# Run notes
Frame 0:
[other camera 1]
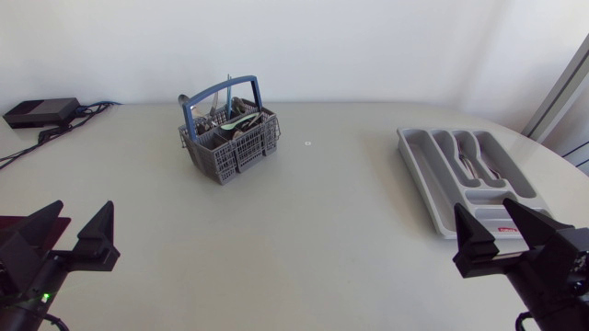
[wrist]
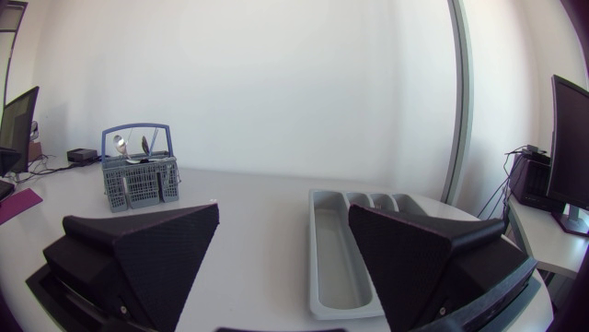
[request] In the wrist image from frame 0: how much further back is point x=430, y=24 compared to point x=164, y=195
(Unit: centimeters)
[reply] 14.2 cm.
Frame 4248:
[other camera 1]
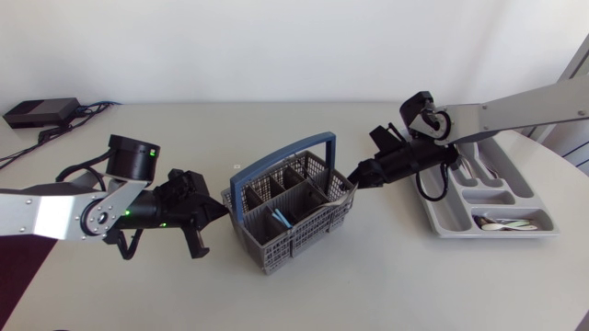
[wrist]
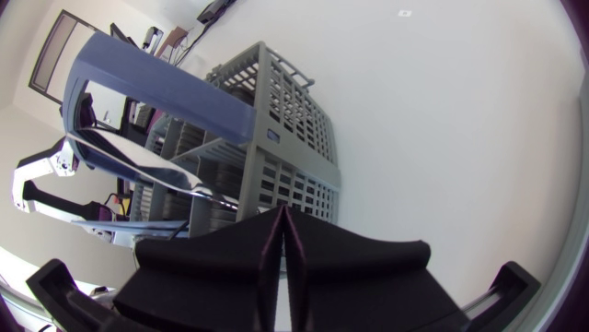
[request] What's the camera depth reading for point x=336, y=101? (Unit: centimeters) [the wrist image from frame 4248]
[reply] 22.5 cm.
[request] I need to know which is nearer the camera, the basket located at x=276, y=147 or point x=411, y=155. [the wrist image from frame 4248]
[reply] The basket located at x=276, y=147.
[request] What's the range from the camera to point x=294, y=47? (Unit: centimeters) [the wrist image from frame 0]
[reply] 72.2 cm.
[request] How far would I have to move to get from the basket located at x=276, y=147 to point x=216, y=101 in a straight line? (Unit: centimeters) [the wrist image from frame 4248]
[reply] 4.5 cm.
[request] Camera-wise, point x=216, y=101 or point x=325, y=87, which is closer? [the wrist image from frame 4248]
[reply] Point x=216, y=101.
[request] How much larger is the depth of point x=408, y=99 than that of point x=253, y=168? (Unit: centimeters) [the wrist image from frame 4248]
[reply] 6.2 cm.
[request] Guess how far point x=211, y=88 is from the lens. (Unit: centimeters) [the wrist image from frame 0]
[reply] 77.1 cm.
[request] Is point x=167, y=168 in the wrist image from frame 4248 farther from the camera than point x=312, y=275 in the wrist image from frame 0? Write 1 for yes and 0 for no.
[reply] 0
